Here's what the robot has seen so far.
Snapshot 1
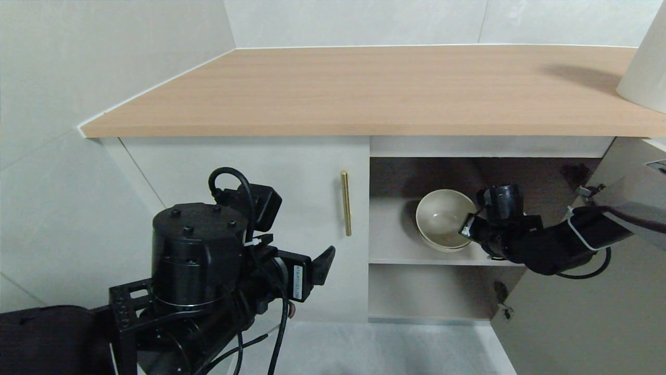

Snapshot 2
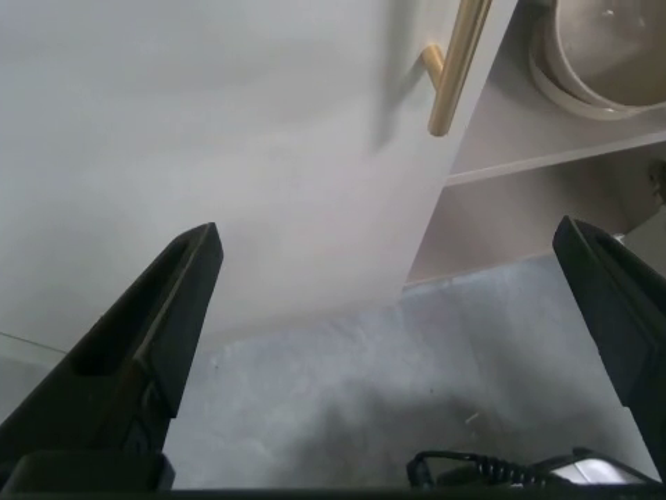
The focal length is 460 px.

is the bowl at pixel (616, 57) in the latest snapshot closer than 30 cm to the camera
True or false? False.
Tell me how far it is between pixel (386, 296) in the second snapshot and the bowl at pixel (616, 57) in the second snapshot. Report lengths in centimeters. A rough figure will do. About 36 cm.
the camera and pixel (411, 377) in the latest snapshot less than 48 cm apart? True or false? False.
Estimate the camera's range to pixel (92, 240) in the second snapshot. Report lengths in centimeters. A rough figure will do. About 28 cm.
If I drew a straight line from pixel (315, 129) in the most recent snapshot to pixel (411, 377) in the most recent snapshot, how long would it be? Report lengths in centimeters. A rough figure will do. About 54 cm.
